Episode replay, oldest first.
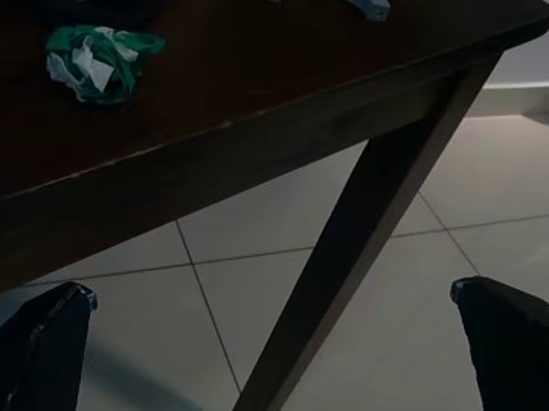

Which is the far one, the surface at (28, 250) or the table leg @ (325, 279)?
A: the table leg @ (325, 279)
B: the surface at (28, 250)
A
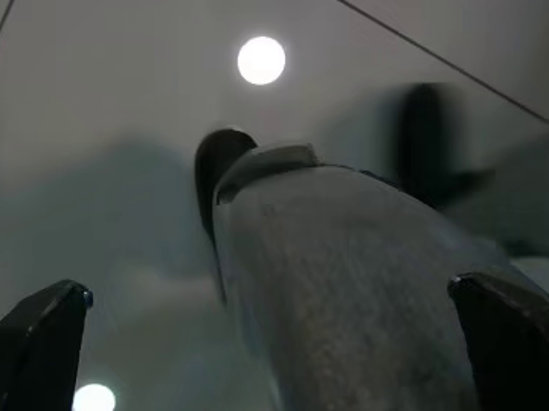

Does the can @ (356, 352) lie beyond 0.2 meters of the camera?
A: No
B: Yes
A
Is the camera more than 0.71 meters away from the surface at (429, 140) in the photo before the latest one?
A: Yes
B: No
B
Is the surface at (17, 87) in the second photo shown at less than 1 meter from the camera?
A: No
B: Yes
B
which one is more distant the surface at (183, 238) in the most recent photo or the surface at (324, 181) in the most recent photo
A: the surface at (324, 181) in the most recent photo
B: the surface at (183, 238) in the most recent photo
B
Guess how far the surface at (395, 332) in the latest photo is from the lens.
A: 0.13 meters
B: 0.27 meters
A
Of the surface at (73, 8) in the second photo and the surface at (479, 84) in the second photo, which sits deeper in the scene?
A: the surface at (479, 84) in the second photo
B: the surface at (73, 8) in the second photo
A
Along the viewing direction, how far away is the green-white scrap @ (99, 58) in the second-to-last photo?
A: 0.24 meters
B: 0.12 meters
A
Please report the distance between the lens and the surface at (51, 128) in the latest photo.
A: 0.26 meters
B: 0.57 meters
B
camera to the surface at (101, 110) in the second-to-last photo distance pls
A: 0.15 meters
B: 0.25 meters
B
